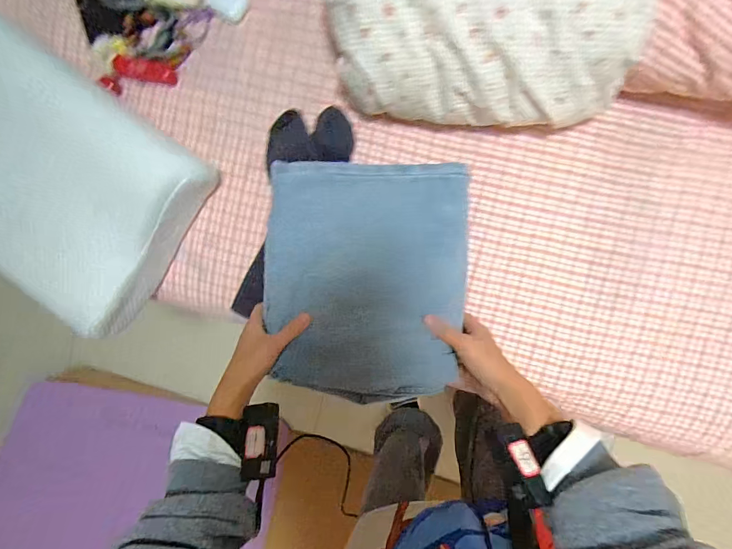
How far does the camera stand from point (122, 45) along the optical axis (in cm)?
54.6

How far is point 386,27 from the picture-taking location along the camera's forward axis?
0.40 m

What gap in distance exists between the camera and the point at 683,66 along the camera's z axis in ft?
1.33

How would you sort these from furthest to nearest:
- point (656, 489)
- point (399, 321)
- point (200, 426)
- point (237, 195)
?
point (237, 195) → point (399, 321) → point (200, 426) → point (656, 489)

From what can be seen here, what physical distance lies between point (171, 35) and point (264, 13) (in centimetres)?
13.9

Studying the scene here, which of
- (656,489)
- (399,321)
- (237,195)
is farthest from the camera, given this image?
(237,195)

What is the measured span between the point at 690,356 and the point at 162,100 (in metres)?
0.79

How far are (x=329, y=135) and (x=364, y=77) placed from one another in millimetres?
95

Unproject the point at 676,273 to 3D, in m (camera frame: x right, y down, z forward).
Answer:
(0.392, -0.002, 0.483)

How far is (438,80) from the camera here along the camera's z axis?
1.388ft

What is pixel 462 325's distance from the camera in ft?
1.61

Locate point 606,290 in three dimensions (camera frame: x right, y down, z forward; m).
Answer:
(0.312, 0.021, 0.496)

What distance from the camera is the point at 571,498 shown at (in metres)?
0.31

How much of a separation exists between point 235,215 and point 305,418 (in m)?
0.71

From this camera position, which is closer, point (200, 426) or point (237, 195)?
point (200, 426)

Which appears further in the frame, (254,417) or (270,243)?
(270,243)

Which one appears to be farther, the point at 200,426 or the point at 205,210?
the point at 205,210

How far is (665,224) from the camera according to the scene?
0.48 m

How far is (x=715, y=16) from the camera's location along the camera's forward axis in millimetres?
372

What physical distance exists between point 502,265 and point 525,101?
200mm

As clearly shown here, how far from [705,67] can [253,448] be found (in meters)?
0.60

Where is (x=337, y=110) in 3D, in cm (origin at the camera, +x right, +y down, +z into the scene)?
(-3.7, -21.2, 49.4)

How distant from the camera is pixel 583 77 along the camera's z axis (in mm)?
399
